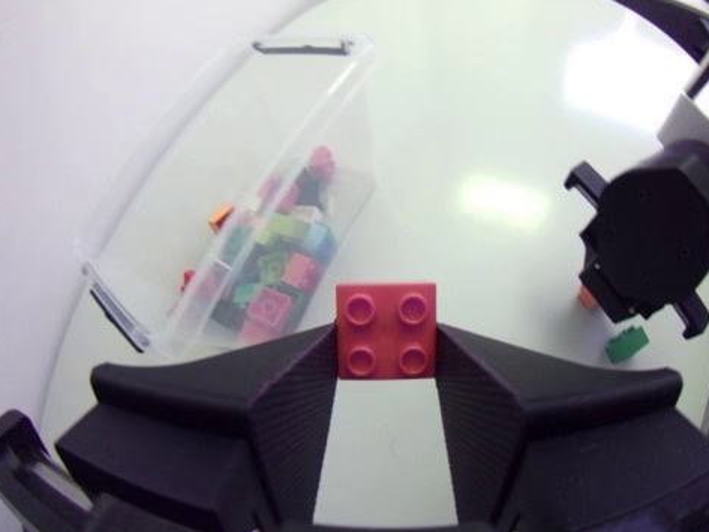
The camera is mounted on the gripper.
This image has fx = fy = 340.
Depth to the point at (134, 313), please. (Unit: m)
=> 0.202
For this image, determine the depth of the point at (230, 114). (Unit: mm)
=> 331
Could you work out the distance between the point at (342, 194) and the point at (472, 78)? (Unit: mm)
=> 297
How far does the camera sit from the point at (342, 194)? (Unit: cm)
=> 31.3
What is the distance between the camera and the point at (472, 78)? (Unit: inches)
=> 16.6
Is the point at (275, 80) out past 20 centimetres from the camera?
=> yes
